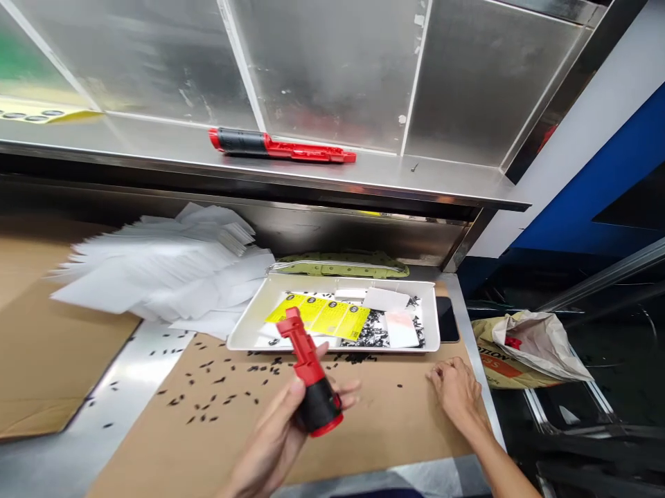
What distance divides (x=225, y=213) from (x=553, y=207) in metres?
0.74

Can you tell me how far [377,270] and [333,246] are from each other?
19.0 cm

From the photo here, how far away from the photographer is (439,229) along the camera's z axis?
0.52 m

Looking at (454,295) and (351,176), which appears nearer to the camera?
(351,176)

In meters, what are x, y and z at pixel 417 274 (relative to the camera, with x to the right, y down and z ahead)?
(0.252, 0.106, 0.650)

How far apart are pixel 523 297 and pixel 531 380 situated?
2.242 ft

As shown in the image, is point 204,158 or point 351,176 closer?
point 351,176

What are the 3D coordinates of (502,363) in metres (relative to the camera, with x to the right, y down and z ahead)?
(0.627, 0.592, 0.711)

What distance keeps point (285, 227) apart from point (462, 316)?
54.1cm

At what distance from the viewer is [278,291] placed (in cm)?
63.9

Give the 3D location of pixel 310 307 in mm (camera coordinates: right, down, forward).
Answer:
(-44, 176, 561)

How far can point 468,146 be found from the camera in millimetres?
337

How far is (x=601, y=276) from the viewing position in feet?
1.50

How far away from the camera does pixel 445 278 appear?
1.996 feet

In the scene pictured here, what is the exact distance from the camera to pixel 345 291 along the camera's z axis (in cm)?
57.5

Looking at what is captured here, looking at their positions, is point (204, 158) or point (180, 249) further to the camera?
point (180, 249)

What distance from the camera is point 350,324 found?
515mm

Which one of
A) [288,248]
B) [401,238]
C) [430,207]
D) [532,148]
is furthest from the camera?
[288,248]

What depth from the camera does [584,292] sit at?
53.0cm

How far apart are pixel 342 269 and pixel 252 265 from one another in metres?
0.24

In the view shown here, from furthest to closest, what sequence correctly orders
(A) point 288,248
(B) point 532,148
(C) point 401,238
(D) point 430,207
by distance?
(A) point 288,248
(C) point 401,238
(D) point 430,207
(B) point 532,148

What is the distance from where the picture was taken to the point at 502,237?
1.595ft

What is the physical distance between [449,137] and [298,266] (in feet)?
1.44
